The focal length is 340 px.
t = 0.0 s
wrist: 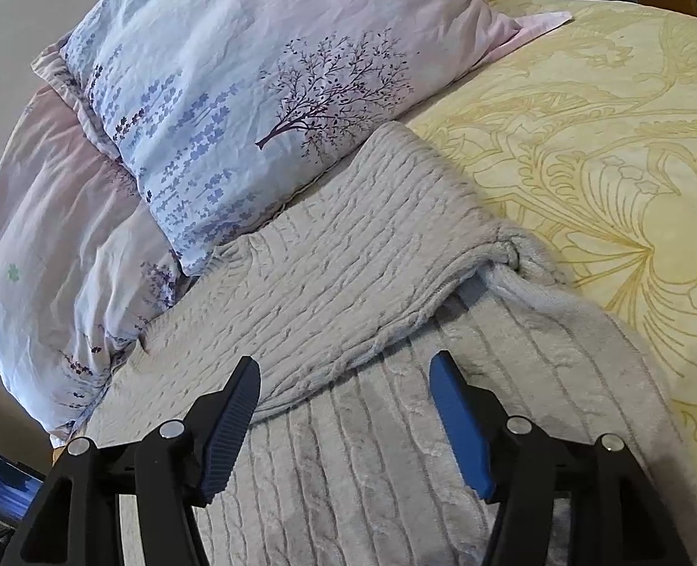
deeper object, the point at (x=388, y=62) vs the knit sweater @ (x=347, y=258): point at (x=388, y=62)
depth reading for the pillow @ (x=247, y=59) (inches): 8.7
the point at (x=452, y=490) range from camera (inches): 3.5
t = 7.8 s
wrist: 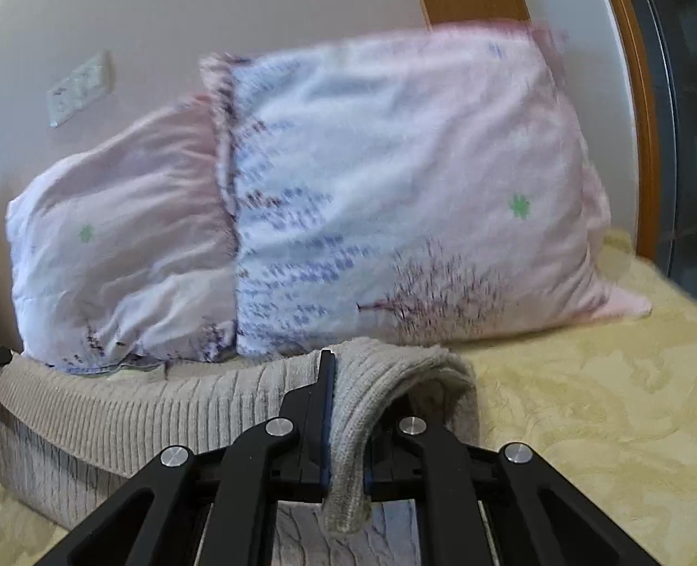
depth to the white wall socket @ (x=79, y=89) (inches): 15.3
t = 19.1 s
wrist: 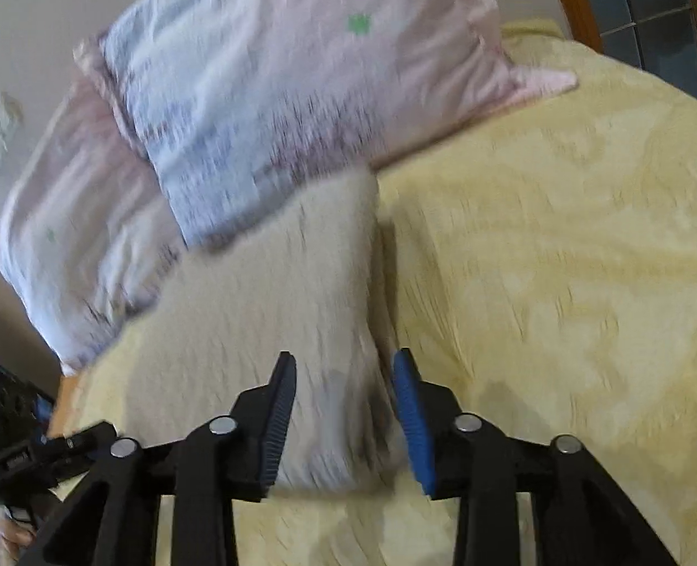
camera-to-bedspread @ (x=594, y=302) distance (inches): 5.3
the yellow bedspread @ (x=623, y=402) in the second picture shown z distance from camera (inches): 7.8
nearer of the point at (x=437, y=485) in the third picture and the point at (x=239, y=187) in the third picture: point at (x=437, y=485) in the third picture
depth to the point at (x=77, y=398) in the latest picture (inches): 19.0
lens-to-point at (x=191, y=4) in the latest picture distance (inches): 9.7
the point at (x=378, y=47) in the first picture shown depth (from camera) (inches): 8.6
